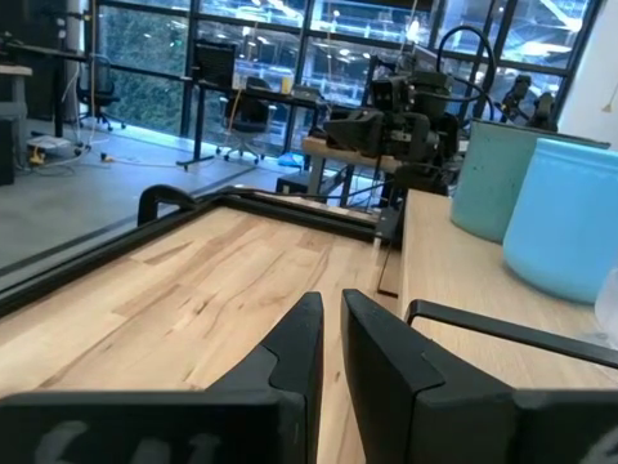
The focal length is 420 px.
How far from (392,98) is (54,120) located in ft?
15.361

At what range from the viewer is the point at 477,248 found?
0.342 metres

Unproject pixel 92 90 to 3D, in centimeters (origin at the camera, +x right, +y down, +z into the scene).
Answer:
(-260.1, -169.0, 487.0)

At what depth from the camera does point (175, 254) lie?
57.9cm

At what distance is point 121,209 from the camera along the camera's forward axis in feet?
10.082

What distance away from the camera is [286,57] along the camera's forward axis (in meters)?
4.646

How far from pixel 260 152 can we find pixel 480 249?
4790 millimetres

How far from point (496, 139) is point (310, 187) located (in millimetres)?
1882

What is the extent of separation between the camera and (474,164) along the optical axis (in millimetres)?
372

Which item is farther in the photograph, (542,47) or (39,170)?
(542,47)

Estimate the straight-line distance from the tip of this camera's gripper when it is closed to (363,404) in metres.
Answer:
0.030

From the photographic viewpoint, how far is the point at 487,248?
1.137ft

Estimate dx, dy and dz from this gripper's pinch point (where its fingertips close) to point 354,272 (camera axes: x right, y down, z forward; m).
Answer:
(0.063, 0.041, 0.525)

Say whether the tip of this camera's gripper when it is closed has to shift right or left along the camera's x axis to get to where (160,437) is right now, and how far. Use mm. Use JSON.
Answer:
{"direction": "left", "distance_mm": 18}

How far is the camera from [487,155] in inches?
14.07

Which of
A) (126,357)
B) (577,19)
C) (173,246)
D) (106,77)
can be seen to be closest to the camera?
(126,357)

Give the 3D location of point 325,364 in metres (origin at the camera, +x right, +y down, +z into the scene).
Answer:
(0.015, 0.130, 0.411)

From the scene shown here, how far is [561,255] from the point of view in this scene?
0.257 m

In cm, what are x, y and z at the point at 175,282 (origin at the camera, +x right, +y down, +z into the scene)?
(-16.4, 6.2, 50.4)

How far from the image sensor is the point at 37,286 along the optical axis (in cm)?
41.9

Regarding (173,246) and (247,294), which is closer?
(247,294)

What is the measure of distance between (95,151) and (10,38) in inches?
57.34

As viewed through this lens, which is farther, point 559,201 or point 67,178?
point 67,178

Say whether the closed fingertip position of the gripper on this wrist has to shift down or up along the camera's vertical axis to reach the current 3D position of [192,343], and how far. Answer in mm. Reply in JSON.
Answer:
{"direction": "down", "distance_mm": 89}

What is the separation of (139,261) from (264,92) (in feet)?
11.820

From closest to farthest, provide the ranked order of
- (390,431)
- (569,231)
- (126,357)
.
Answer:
(390,431) → (569,231) → (126,357)

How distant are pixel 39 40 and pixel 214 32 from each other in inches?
72.48
